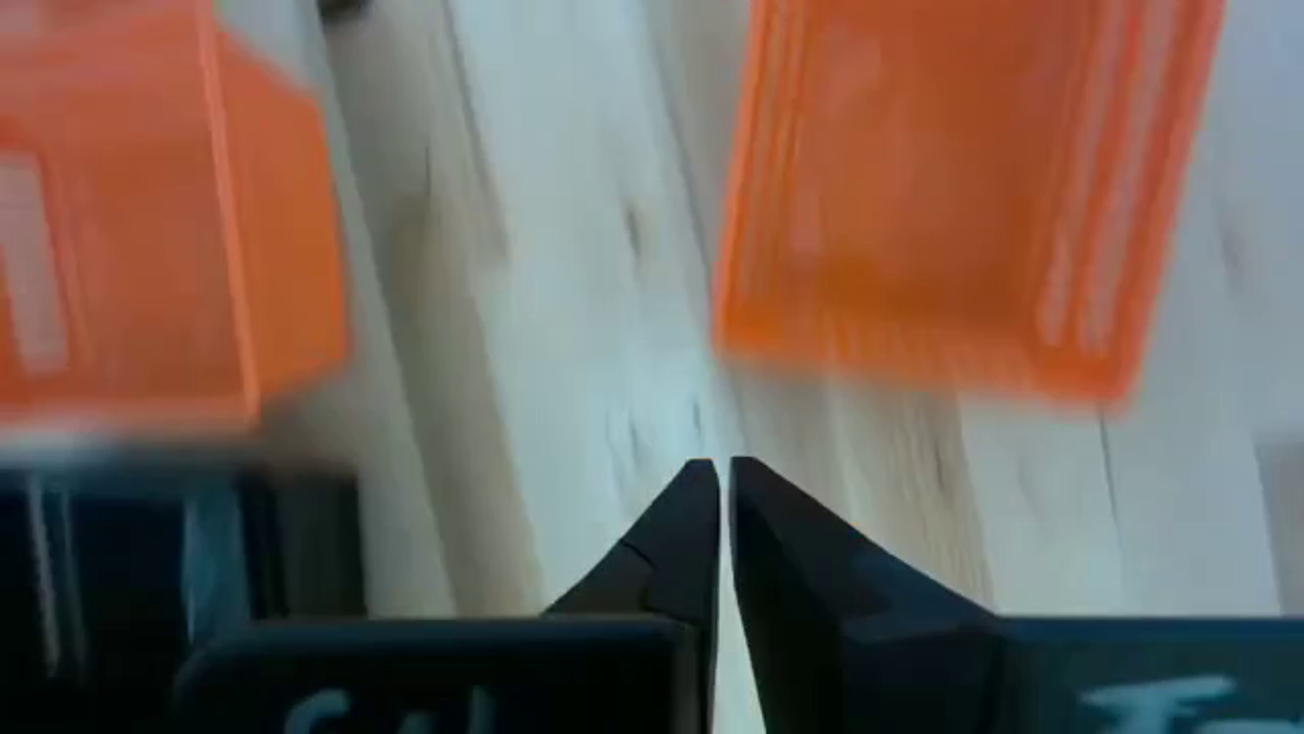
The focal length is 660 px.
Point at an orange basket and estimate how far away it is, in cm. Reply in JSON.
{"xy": [966, 129], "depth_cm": 22.5}
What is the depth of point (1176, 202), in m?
0.213
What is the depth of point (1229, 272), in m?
0.212
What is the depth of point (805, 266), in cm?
24.2
